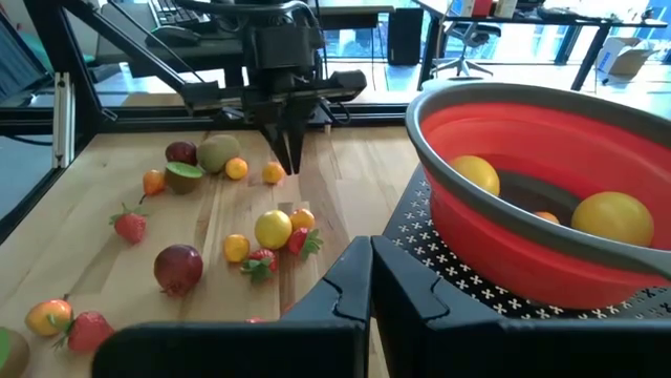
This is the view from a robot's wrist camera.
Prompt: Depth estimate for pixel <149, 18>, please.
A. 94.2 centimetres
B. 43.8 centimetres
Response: A. 94.2 centimetres

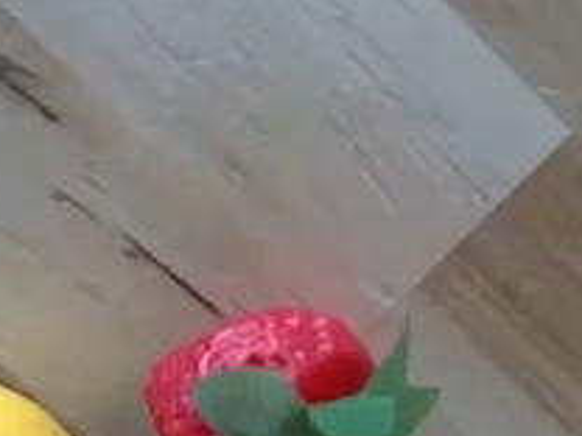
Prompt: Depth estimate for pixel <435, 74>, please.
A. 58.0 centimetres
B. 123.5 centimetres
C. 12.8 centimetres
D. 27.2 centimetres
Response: C. 12.8 centimetres

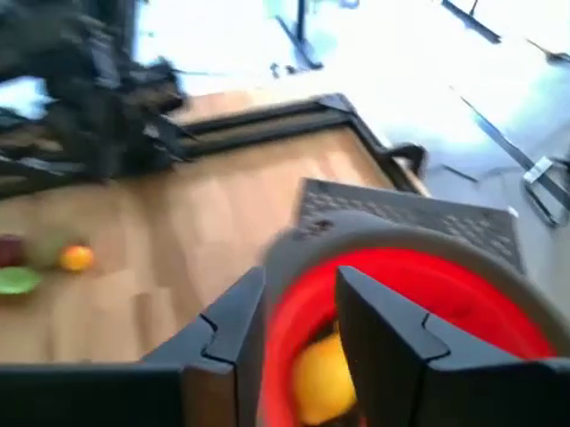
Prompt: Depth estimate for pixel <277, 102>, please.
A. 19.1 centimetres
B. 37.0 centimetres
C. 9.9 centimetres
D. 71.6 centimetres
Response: D. 71.6 centimetres

